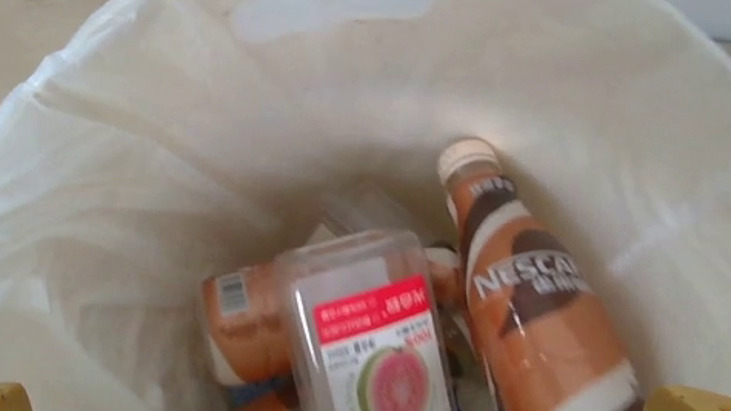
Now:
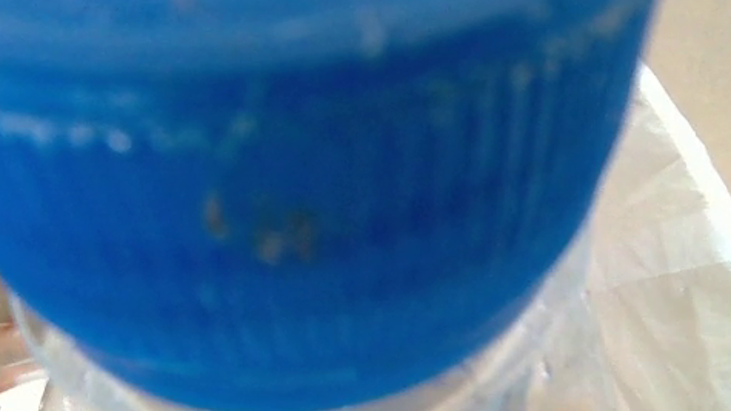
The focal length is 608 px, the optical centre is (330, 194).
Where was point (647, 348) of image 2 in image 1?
out of view
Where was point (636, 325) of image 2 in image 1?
out of view
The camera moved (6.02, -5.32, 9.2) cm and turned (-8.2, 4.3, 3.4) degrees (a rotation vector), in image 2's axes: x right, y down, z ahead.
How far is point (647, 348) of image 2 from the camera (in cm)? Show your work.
In image 1: out of view, so can't triangulate
Depth by eye ≈ 11.2 cm
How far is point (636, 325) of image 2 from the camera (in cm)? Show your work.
In image 1: out of view, so can't triangulate
Depth by eye ≈ 11.4 cm
